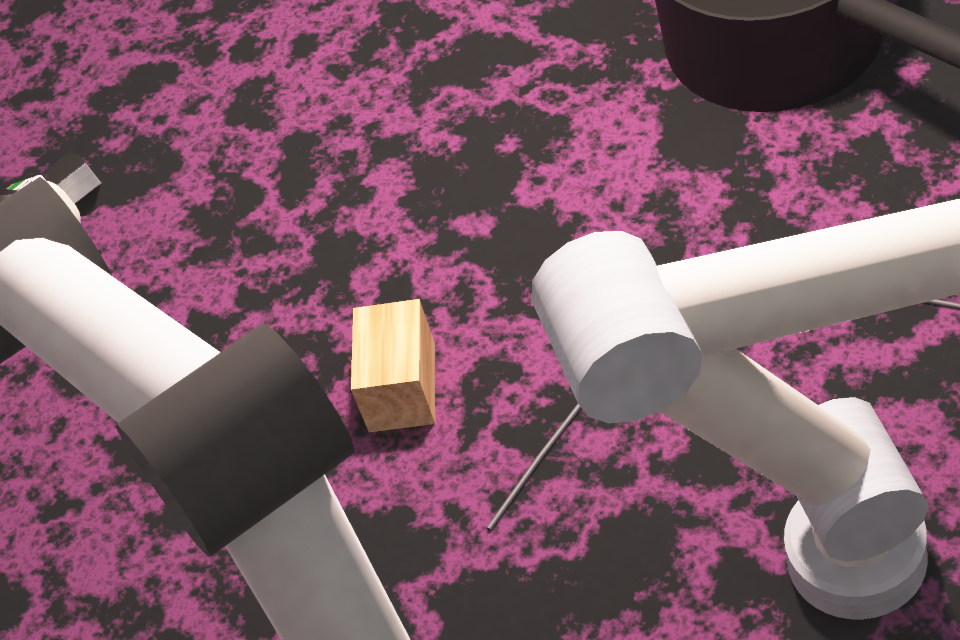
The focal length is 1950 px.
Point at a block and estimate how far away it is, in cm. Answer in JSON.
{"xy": [393, 365], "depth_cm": 128.9}
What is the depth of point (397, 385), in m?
1.281
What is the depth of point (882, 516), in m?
1.091
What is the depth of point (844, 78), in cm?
142.3
